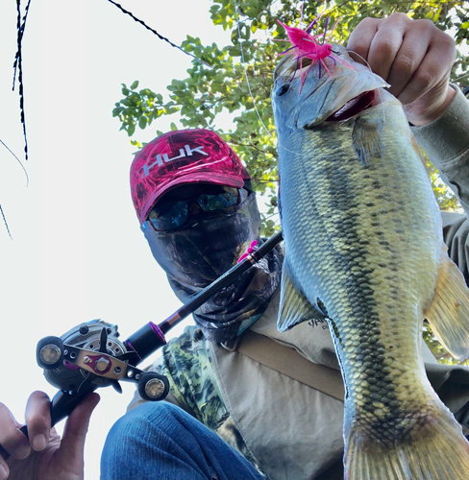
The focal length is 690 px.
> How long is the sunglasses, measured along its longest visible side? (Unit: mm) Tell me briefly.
139mm or so.
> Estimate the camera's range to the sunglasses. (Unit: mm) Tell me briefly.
About 884mm from the camera.
